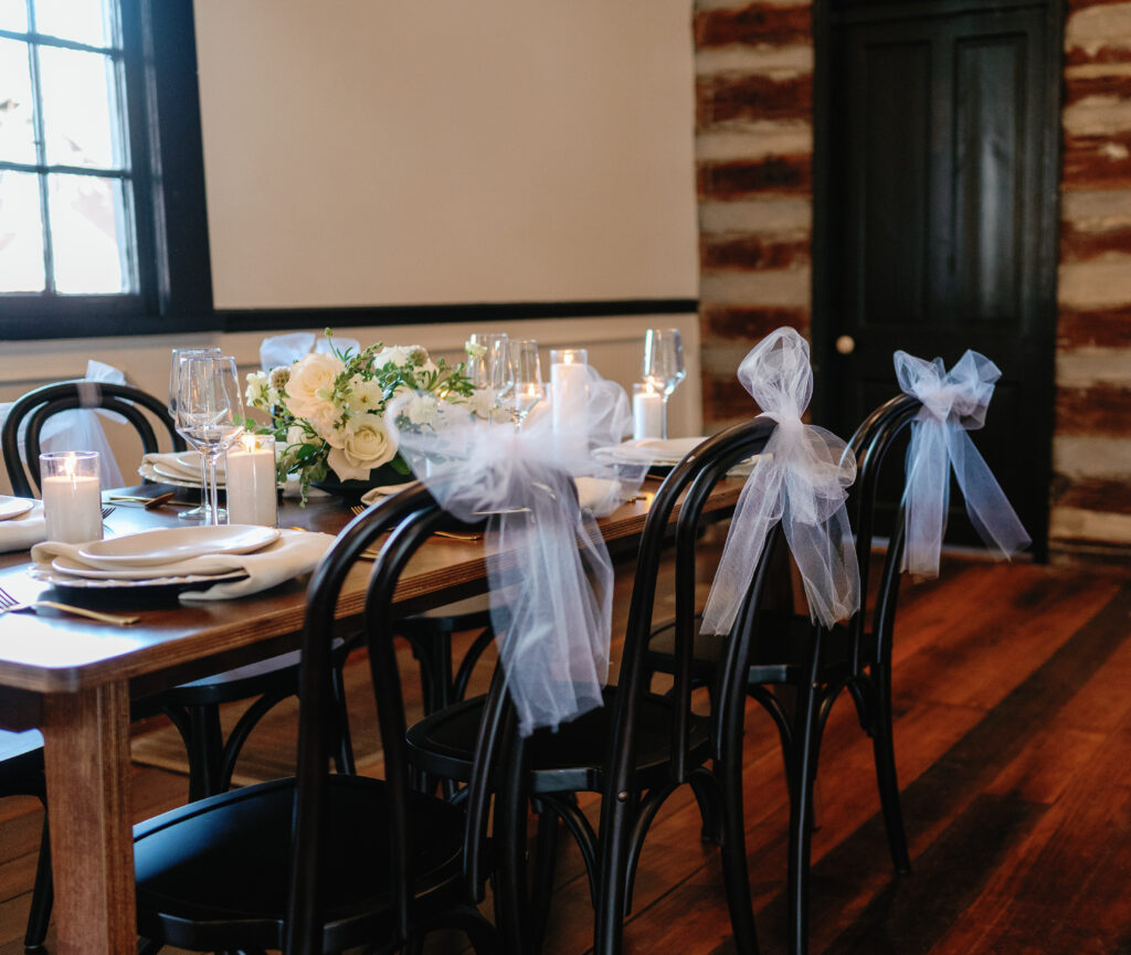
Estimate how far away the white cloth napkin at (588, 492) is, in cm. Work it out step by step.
Endpoints: (378, 487), (631, 498)
True size ≈ 36.1 cm
Apparent size = √((631 − 378)² + (498 − 487)²) = 253 px
Focal length ≈ 1260 px
Distance from the camera = focal length × true size / apparent size = 1260 × 36.1 / 253 = 179.8 cm
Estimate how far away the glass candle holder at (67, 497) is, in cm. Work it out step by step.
Endpoints: (70, 451), (73, 543)
True size ≈ 11.9 cm
Apparent size = √((73 − 70)² + (543 − 451)²) = 92 px
Distance from the camera = focal length × true size / apparent size = 1260 × 11.9 / 92 = 163.0 cm
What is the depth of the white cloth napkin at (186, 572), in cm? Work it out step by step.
Endpoints: (30, 574), (323, 559)
True size ≈ 32.5 cm
Apparent size = √((323 − 30)² + (574 − 559)²) = 293 px
Distance from the camera = focal length × true size / apparent size = 1260 × 32.5 / 293 = 139.8 cm
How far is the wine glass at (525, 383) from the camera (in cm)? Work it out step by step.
Endpoints: (519, 339), (519, 426)
True size ≈ 14.5 cm
Apparent size = 426 − 339 = 87 px
Distance from the camera = focal length × true size / apparent size = 1260 × 14.5 / 87 = 210.0 cm
